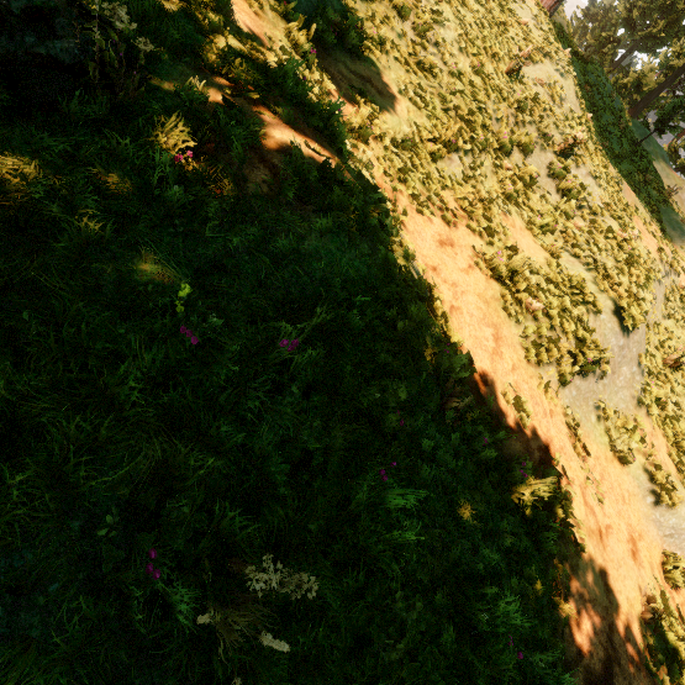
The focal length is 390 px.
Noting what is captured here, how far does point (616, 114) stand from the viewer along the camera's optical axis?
75.4ft

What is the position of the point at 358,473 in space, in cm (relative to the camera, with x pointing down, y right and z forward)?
(95, 11, 288)

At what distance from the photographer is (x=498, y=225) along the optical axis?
9214mm

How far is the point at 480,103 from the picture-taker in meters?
10.3

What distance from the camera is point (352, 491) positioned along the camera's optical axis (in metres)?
2.77

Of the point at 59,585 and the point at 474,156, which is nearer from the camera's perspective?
the point at 59,585

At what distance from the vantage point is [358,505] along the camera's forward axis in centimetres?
268

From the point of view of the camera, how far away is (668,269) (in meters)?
15.1

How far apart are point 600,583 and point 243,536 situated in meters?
6.62

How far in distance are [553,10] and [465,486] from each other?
2113 centimetres

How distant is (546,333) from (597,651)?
201 inches

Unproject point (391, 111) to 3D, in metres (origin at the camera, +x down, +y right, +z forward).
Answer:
(-4.91, 1.04, 8.35)

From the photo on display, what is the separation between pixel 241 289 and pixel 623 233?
1286 cm

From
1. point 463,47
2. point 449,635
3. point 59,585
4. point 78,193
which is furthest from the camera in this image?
point 463,47

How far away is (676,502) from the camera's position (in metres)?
8.71

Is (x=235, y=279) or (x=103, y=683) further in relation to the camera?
(x=235, y=279)

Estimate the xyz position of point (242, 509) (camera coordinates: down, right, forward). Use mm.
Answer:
(928, -560, 2200)

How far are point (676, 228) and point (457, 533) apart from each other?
25.1 metres

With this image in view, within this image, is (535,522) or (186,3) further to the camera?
(535,522)

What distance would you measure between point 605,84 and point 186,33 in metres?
27.2

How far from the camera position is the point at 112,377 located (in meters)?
2.12

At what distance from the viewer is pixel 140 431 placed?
207 centimetres

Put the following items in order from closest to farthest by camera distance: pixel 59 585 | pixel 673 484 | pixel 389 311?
1. pixel 59 585
2. pixel 389 311
3. pixel 673 484
